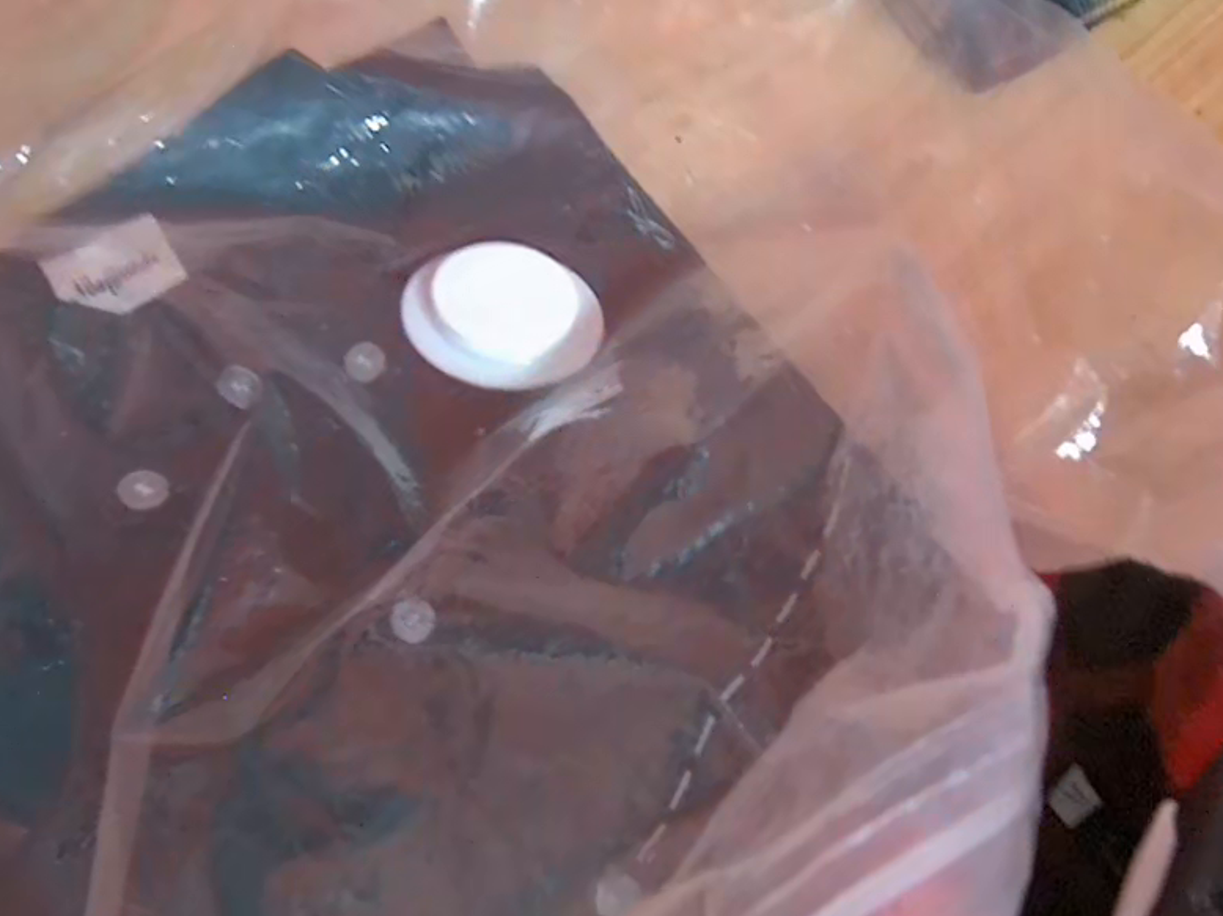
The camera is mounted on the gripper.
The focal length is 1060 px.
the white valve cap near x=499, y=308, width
approximately 2.4 inches
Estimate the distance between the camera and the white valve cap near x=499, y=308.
approximately 12.8 inches
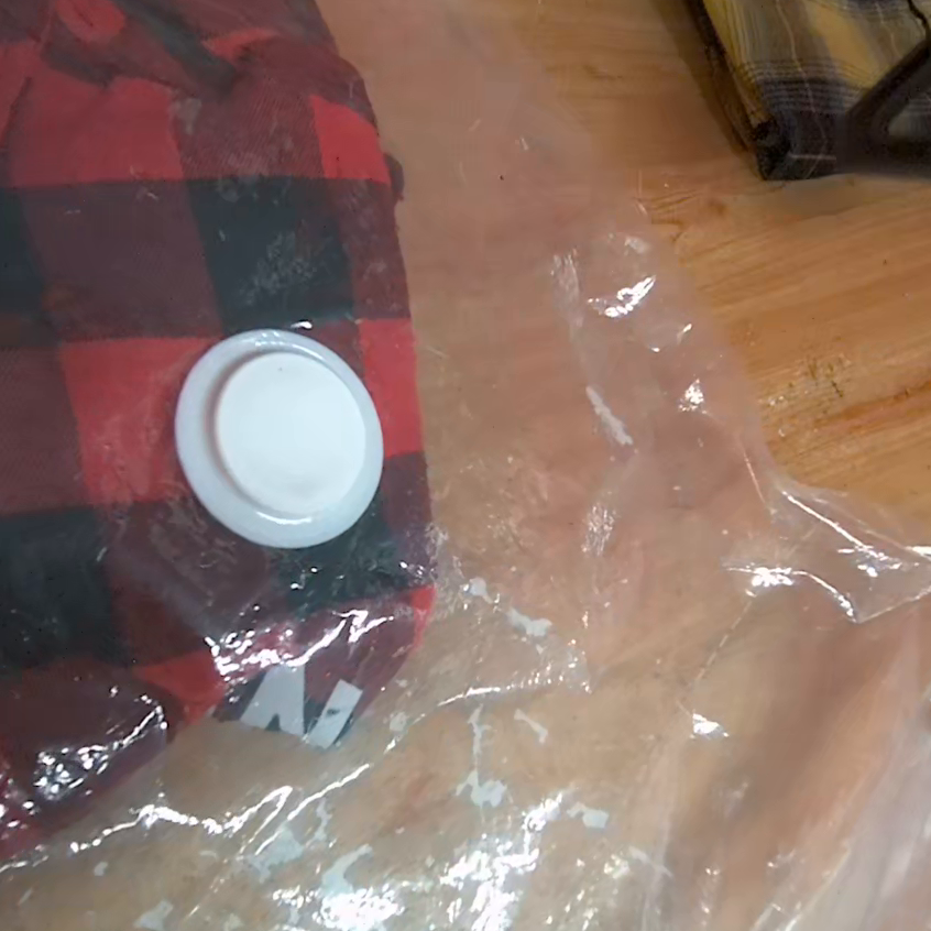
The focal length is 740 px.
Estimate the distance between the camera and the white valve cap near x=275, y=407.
approximately 7.0 inches
